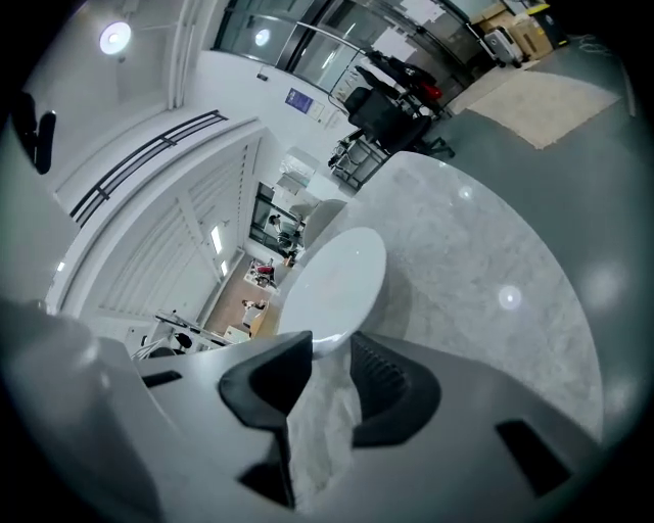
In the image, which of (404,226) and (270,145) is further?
(270,145)

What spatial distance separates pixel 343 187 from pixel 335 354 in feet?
9.216

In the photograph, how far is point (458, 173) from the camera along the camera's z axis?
11.3 cm

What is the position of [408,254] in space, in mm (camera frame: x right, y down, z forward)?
(68, 0, 131)

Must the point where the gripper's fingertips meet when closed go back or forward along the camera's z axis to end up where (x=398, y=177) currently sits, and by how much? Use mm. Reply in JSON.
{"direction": "forward", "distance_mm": 118}

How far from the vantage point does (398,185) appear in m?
0.214

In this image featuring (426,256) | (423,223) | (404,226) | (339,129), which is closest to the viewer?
(426,256)

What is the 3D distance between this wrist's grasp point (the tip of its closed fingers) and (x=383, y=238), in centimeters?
12.4

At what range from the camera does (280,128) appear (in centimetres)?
224.4

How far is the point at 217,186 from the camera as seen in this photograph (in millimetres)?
2457

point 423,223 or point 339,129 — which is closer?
point 423,223

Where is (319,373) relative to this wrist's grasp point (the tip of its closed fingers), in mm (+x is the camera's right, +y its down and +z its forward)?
(-9, 83, 44)

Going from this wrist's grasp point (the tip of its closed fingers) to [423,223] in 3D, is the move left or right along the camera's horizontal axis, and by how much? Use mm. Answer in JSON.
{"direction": "right", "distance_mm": 93}

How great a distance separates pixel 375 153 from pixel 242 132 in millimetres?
2254

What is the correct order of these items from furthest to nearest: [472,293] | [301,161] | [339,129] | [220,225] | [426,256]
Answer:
1. [220,225]
2. [301,161]
3. [339,129]
4. [426,256]
5. [472,293]

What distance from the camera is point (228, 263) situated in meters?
4.128

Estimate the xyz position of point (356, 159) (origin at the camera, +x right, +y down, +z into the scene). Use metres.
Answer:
(0.390, -1.622, 2.349)

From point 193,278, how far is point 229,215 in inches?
75.04

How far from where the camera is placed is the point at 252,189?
3.577 meters

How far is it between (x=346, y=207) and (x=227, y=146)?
2.543 metres

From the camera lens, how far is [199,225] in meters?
2.525

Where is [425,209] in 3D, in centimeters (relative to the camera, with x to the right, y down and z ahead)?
(9.3, -4.5, 13.7)

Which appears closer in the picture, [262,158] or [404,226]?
[404,226]

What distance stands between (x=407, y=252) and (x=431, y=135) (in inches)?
99.28

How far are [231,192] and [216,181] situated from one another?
2.874 feet

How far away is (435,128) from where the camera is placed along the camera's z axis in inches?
60.58

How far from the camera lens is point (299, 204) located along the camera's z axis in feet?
10.263
